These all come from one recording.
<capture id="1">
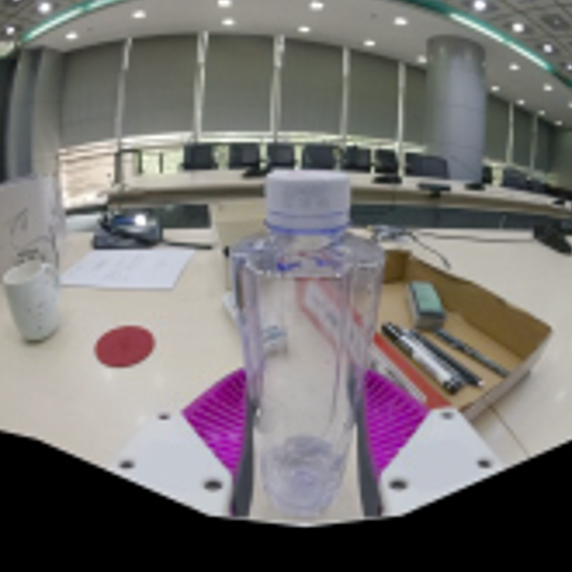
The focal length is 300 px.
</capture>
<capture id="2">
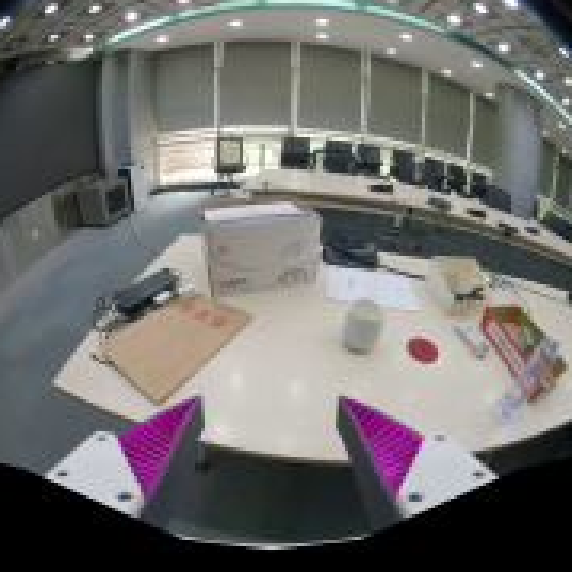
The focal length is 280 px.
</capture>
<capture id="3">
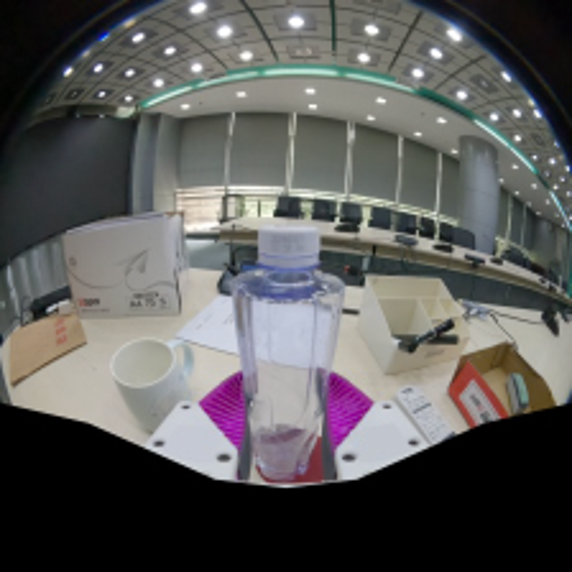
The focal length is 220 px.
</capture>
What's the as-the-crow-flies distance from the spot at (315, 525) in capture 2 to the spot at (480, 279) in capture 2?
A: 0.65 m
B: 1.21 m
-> B
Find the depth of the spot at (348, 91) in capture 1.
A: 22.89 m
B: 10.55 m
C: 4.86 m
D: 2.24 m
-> C
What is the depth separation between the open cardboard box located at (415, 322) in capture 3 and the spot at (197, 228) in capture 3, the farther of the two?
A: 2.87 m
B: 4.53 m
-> B
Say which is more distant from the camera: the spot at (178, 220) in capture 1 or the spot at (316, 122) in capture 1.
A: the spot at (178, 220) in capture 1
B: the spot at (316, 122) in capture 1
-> B
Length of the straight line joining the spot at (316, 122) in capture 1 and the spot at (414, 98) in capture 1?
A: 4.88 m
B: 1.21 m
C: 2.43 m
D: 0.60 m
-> C
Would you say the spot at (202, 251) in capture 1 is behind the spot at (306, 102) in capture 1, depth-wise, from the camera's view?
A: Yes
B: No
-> B
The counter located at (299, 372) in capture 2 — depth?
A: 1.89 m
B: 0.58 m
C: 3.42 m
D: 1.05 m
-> B
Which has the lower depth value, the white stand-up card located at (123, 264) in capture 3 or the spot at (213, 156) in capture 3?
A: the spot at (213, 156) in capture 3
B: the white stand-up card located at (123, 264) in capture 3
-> B
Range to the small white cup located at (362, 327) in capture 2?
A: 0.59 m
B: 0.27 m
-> A
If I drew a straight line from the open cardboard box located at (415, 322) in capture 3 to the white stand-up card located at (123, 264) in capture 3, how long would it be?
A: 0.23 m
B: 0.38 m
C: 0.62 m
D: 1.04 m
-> C
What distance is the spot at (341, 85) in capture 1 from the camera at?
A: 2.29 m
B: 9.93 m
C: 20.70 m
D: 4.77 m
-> D
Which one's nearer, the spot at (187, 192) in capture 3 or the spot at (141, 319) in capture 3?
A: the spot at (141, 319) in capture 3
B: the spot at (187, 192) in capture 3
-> A
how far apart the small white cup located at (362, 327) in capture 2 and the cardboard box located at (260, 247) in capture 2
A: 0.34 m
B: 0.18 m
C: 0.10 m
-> A
